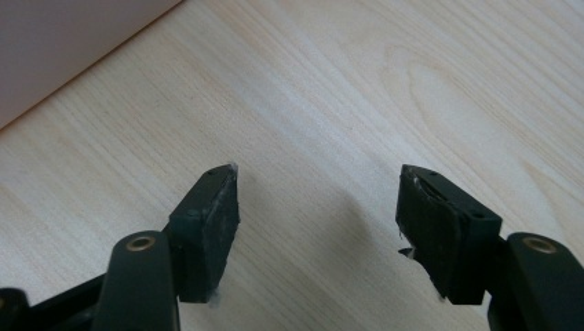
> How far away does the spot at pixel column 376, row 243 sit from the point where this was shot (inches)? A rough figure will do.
about 5 in
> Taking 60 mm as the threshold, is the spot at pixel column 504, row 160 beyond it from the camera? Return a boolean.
true
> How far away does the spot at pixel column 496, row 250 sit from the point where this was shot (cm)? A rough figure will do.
about 7 cm
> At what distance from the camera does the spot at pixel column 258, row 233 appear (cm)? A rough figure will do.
about 11 cm
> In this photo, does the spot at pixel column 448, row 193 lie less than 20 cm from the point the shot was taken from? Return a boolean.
true
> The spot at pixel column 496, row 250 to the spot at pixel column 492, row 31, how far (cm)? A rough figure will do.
about 14 cm
